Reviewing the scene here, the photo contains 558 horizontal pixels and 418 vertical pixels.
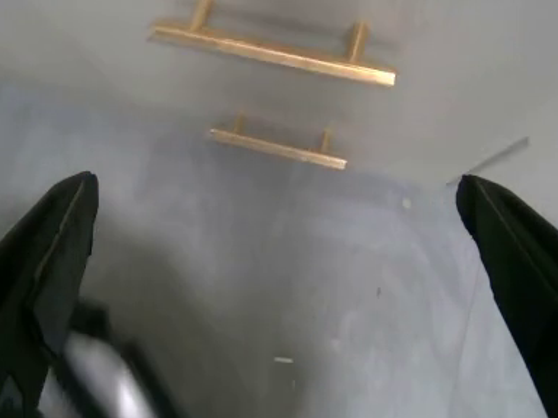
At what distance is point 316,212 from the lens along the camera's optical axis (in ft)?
2.166

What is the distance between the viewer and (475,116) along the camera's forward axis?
356mm

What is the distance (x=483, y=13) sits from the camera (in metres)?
0.235

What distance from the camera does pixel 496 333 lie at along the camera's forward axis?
65.1cm

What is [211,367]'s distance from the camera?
0.645m

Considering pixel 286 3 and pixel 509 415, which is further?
pixel 509 415

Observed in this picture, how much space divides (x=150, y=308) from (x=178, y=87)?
0.352 m

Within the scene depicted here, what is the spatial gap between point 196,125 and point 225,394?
1.190 ft

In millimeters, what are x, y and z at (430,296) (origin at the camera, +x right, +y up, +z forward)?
(201, -117, 654)

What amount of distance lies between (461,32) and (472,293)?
1.579ft

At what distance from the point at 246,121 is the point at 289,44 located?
0.177m

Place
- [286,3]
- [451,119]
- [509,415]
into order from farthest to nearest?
[509,415]
[451,119]
[286,3]

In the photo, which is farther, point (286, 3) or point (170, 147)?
point (170, 147)

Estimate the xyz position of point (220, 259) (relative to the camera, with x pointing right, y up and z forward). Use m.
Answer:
(-0.082, -0.069, 0.651)

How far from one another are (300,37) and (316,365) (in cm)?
46.6

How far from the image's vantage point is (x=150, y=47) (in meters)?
0.345

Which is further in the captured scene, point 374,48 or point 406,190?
point 406,190

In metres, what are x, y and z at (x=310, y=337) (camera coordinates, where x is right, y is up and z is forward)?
(0.040, -0.170, 0.638)

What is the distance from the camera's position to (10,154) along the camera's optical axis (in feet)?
2.251

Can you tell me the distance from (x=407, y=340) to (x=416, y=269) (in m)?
0.094

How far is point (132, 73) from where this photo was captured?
15.97 inches

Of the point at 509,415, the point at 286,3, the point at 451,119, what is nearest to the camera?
the point at 286,3

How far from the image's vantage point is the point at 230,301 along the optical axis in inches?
25.32
